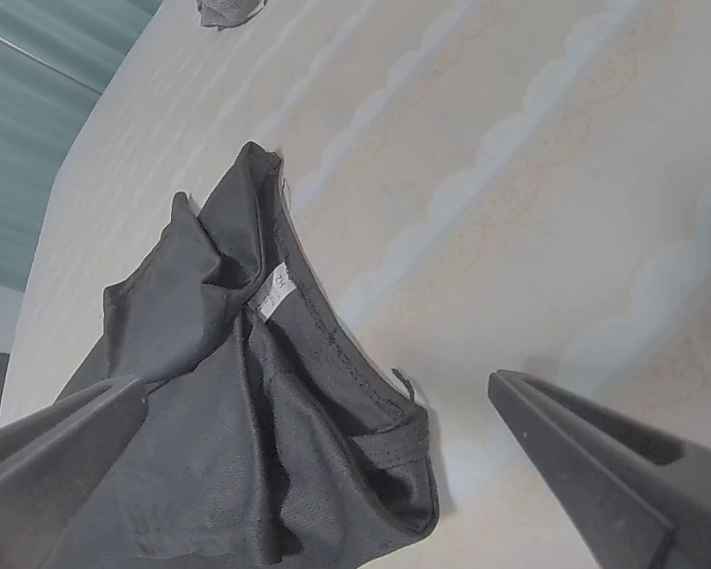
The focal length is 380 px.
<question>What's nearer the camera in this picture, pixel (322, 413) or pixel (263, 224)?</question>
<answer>pixel (322, 413)</answer>
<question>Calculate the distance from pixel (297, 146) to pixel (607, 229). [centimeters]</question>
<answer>17.2 cm</answer>
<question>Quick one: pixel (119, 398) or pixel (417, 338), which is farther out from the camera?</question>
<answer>pixel (417, 338)</answer>
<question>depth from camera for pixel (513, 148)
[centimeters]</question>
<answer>13.2 cm</answer>
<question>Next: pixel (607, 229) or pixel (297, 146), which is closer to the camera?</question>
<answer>pixel (607, 229)</answer>
